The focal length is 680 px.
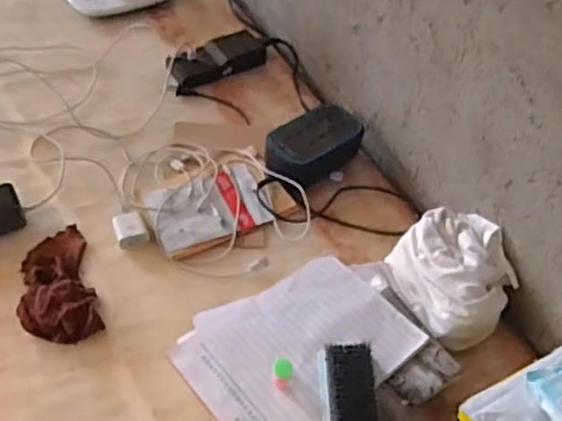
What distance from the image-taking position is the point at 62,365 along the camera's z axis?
0.84 m

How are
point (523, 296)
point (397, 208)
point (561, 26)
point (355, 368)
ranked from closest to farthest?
point (561, 26) < point (355, 368) < point (523, 296) < point (397, 208)

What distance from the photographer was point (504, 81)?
79.5cm

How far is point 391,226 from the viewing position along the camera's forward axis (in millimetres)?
997

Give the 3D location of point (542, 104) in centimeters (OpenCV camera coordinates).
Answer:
(29.0, -11.8, 75.1)

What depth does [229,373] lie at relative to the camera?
0.80 m

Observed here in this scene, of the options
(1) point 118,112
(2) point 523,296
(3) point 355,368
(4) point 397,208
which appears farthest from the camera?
(1) point 118,112

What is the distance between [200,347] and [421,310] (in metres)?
0.29

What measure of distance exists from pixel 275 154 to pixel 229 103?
7.76 inches

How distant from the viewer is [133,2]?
1.34 metres

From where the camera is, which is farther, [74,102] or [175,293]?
[74,102]

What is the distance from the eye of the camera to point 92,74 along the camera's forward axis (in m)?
1.19

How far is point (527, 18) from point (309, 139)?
1.278 feet

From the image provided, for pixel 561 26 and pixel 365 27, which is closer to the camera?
pixel 561 26

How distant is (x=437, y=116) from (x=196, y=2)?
64.8cm

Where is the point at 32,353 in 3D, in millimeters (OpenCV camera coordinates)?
(-306, 177, 852)

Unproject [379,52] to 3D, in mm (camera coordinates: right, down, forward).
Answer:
(145, -233, 1009)

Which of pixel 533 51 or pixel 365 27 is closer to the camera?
pixel 533 51

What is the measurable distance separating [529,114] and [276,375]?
0.41 metres

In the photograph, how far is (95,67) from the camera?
1196 millimetres

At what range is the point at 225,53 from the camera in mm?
1197

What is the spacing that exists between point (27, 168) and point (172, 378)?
0.42m

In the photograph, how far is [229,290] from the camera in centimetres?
92.4
